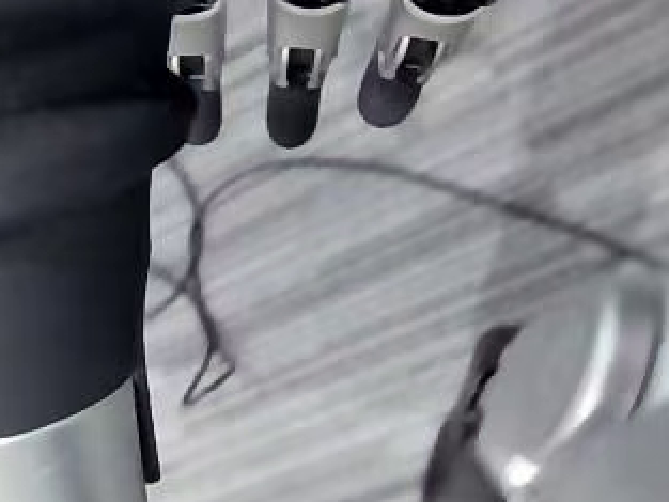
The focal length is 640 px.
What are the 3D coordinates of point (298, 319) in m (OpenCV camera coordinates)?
(-0.035, 0.066, 0.639)

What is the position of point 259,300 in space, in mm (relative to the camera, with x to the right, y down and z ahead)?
(-73, 48, 646)

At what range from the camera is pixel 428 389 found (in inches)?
24.22

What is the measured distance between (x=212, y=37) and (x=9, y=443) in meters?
0.106

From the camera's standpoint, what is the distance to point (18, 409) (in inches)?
2.47

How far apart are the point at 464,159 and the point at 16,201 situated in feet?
1.928

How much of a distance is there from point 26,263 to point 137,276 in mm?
15

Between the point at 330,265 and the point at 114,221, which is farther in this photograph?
the point at 330,265

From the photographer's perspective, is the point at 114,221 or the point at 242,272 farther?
the point at 242,272

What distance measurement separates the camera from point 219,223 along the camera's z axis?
65.8cm

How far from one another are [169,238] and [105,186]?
2.047ft

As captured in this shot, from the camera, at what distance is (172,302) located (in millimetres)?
661

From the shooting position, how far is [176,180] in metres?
0.668

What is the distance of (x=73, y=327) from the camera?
0.208ft

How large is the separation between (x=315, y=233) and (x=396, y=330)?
4.63 inches

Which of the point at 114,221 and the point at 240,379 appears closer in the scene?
the point at 114,221

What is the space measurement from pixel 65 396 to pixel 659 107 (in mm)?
623

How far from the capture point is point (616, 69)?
61.0 centimetres

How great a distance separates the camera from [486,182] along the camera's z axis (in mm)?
617

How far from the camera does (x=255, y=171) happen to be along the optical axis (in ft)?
2.149

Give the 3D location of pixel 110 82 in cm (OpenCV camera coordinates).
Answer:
(-2.1, -1.6, 5.9)
